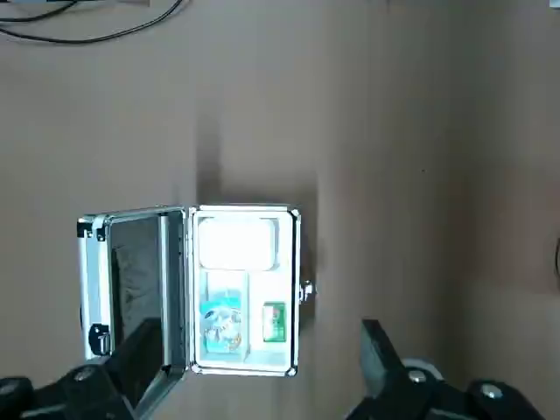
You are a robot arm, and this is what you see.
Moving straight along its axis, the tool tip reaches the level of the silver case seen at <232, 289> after 358 mm.
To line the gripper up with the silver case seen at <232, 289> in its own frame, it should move 74 mm to the left and 111 mm down.
